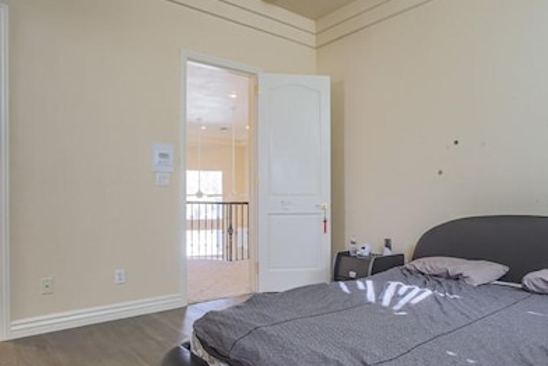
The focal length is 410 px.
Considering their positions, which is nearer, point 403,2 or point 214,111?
point 403,2

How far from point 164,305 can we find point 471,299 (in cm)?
269

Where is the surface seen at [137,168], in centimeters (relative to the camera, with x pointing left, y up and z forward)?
(113, 11, 370)

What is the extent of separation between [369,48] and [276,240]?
84.8 inches

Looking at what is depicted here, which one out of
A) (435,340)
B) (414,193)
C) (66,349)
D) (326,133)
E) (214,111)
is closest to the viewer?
(435,340)

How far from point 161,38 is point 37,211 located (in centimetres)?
177

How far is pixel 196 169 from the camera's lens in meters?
12.5

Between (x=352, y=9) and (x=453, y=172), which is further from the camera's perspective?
(x=352, y=9)

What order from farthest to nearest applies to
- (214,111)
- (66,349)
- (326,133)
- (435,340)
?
(214,111)
(326,133)
(66,349)
(435,340)

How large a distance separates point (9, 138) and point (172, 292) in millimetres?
1696

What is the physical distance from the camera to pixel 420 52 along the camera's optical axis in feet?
11.7

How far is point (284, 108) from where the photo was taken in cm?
425

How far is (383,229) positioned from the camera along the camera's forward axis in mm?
3833

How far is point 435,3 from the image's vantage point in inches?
137

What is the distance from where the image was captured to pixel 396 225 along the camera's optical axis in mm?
3695

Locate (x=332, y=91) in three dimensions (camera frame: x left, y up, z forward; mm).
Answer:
(-671, 1002, 4557)

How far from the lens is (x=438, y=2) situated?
345cm

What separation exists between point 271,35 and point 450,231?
280 cm

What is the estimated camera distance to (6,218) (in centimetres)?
313

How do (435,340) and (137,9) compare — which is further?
(137,9)

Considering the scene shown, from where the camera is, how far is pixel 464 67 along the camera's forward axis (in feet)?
10.5

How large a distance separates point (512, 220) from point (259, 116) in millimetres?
2568

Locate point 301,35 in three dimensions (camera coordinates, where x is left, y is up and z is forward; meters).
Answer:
(-0.34, 1.63, 4.72)
